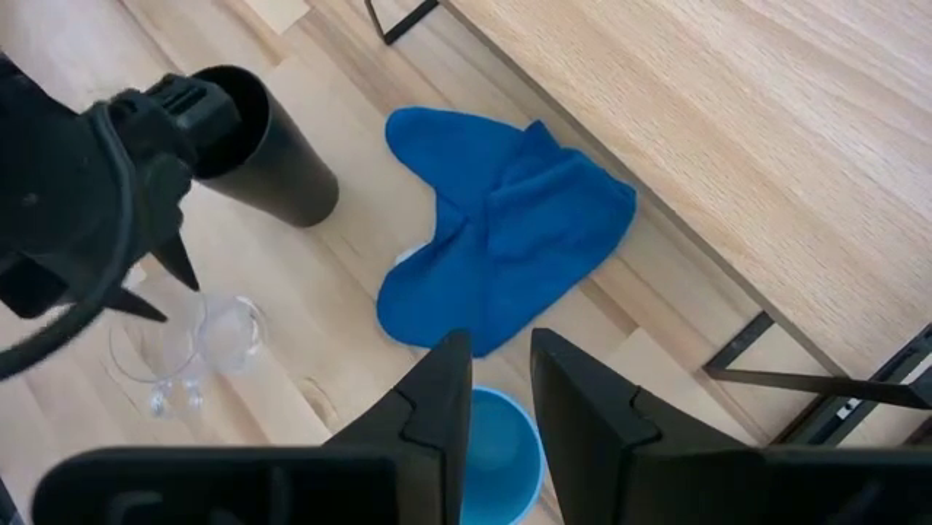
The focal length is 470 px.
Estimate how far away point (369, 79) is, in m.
0.432
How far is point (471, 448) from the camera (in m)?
0.346
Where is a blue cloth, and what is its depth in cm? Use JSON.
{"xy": [535, 210], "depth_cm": 36.2}
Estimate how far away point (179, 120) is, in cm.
22.6
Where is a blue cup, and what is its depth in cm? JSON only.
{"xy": [503, 480], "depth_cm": 32.6}
